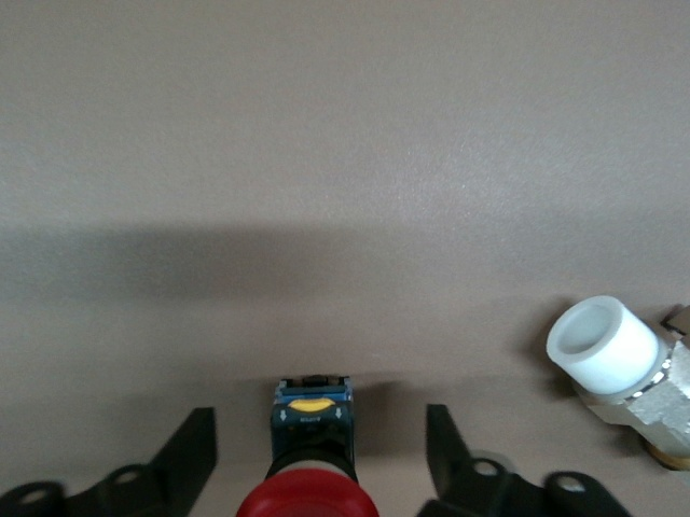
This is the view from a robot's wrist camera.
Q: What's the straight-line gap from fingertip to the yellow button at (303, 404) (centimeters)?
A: around 1.9 centimeters
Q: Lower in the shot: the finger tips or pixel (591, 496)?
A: pixel (591, 496)
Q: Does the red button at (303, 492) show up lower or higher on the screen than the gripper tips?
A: lower
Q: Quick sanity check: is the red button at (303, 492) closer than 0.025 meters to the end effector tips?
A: no
